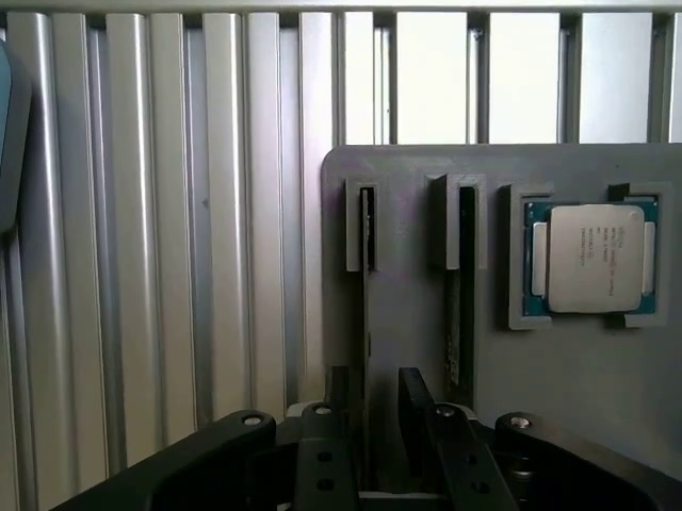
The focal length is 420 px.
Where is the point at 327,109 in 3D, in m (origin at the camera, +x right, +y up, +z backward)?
(-0.005, 0.065, -0.179)

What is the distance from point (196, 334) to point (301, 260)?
2.25 inches

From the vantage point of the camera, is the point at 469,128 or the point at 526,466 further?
the point at 469,128

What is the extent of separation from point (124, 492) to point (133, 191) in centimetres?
13.7

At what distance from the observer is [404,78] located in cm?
17.8

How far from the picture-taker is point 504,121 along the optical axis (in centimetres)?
17.9

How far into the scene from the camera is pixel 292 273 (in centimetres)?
18.3

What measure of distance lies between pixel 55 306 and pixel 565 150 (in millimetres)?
228

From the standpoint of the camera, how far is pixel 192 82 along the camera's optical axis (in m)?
0.180

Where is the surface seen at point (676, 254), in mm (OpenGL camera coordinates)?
(143, 2, -176)

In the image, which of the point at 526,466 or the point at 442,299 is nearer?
the point at 526,466

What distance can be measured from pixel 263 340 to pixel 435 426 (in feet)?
0.332

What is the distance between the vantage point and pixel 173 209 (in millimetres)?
181

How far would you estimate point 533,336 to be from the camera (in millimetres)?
178

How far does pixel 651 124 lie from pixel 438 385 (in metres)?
0.149

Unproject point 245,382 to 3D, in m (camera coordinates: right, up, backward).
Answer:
(-0.042, -0.054, -0.185)

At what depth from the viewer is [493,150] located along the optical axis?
173 millimetres

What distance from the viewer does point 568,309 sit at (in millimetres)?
163

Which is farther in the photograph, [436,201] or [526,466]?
[436,201]

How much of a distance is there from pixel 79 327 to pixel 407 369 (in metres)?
0.143

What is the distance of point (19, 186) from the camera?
17.7cm
